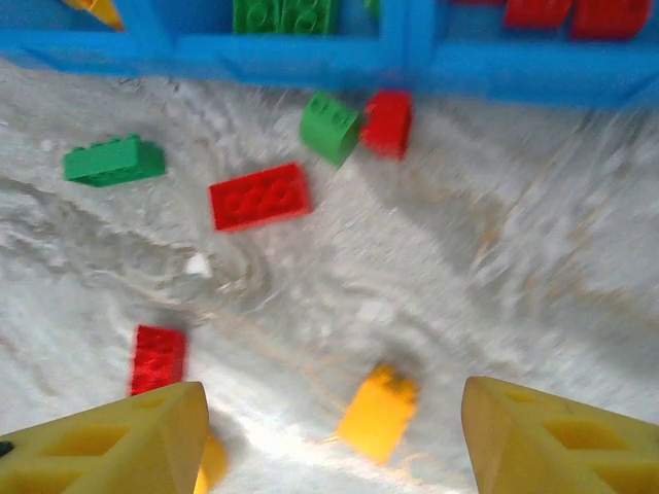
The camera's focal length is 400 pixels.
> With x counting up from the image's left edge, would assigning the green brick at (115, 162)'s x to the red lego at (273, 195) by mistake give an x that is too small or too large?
too small
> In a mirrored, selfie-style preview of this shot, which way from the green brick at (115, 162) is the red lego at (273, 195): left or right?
left
